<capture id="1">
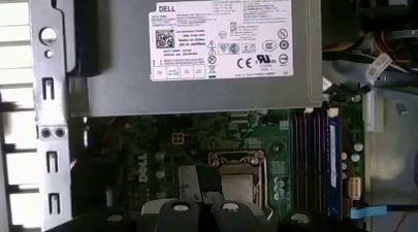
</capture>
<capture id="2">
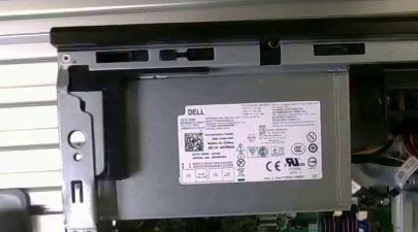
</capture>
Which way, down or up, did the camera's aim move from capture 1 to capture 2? Up
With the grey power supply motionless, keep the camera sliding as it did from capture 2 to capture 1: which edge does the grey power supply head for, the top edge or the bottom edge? The top edge
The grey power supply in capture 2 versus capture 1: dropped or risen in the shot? Dropped
